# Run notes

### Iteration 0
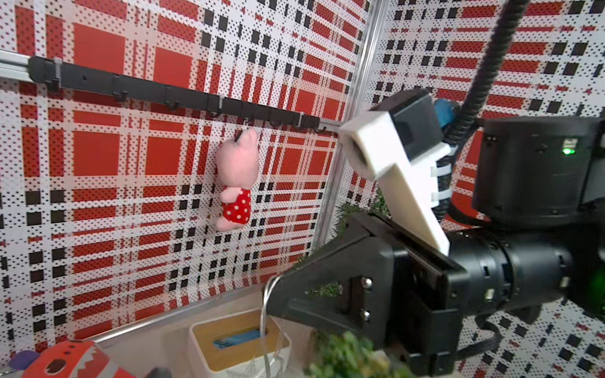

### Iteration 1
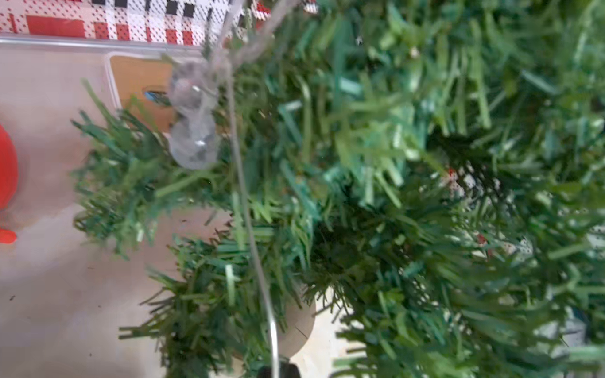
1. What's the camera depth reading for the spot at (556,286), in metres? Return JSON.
{"answer_m": 0.102}
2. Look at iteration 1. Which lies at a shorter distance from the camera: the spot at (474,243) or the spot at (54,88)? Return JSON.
{"answer": "spot at (474,243)"}
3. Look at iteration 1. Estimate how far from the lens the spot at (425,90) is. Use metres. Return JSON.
{"answer_m": 0.084}
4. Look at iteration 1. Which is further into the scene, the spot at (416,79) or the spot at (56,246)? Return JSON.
{"answer": "spot at (56,246)"}
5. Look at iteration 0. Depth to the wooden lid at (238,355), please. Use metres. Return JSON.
{"answer_m": 0.511}
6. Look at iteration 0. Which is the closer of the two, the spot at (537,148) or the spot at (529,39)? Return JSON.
{"answer": "spot at (537,148)"}
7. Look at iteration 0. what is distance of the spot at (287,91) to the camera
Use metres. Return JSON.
{"answer_m": 0.741}
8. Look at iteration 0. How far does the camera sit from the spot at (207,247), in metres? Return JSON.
{"answer_m": 0.728}
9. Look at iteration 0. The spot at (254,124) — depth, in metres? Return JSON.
{"answer_m": 0.706}
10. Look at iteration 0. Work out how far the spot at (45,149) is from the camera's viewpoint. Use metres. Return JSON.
{"answer_m": 0.419}
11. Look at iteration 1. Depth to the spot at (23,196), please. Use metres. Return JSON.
{"answer_m": 0.244}
